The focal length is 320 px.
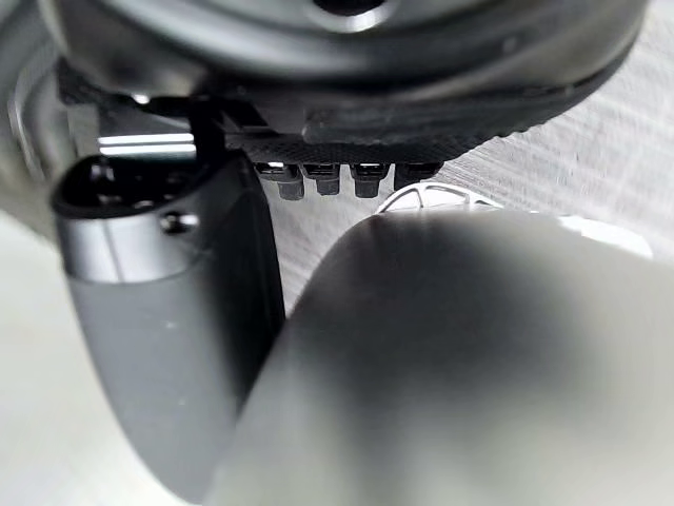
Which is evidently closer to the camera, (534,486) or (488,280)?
(534,486)

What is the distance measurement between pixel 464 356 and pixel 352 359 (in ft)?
0.090

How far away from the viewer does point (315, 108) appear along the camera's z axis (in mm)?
52

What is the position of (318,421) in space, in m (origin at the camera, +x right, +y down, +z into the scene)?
(-0.005, 0.034, 0.067)

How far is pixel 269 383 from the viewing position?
0.072m

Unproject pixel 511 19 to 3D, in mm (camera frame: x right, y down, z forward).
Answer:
(23, -32, 43)

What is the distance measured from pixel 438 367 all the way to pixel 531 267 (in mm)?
53

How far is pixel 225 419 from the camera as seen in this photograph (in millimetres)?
63

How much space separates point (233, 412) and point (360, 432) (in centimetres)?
2.7

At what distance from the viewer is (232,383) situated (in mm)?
61

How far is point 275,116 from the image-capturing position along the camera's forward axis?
0.182 ft

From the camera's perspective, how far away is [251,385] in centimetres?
6.5

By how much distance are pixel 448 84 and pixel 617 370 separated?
0.093 meters

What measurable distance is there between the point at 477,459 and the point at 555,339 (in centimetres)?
3.9

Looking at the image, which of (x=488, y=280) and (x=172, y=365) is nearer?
(x=172, y=365)

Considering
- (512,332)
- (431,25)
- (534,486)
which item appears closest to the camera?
(431,25)

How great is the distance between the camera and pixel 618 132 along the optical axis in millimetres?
500

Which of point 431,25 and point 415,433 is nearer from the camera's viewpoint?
point 431,25

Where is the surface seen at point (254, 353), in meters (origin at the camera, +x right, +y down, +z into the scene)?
(-0.018, 0.019, 0.063)

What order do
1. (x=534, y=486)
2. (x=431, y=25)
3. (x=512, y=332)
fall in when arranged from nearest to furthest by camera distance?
1. (x=431, y=25)
2. (x=534, y=486)
3. (x=512, y=332)

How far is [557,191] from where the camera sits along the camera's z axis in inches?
20.98

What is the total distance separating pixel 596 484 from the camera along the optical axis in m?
0.063

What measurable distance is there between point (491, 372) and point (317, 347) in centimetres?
4.2
